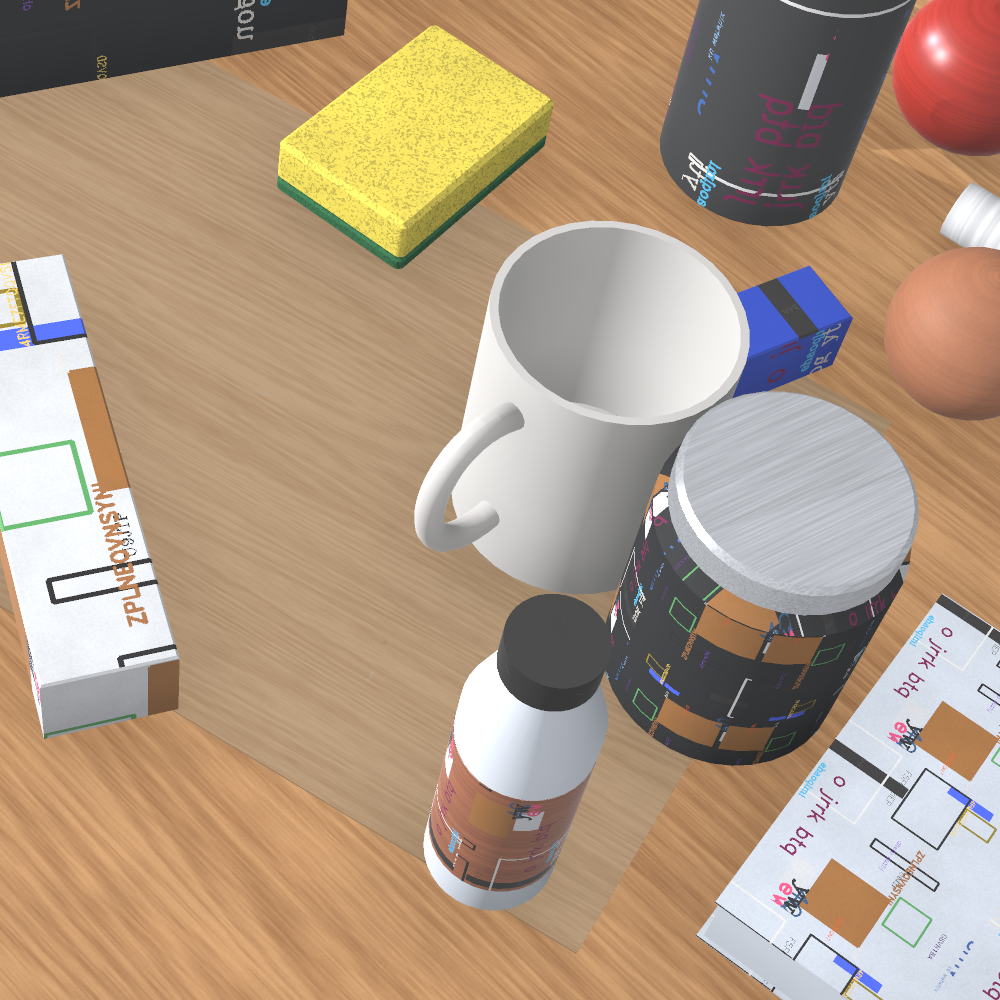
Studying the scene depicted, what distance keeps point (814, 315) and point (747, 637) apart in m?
0.20

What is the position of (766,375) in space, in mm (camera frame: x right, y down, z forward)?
(103, -48, 766)

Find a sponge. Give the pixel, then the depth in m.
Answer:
(414,145), 0.791 m

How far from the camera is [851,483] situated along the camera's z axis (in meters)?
0.62

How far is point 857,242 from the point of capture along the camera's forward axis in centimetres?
83.4

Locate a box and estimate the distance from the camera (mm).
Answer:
(72,520), 658 mm

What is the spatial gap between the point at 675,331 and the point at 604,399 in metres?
0.06

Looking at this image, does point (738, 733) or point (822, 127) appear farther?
point (822, 127)

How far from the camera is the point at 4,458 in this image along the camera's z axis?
26.29 inches

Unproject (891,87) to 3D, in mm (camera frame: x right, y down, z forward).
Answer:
(176, -185, 893)

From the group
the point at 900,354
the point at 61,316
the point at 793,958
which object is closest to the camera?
the point at 793,958

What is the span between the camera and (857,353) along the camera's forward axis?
798 millimetres

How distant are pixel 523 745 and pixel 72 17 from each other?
0.39 meters

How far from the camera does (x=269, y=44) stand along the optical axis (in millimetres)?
846

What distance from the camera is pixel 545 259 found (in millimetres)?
681

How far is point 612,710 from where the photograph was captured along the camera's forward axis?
68.7 centimetres

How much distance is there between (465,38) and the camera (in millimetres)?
871

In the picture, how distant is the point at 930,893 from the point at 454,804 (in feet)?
0.52

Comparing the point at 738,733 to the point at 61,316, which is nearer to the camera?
the point at 738,733
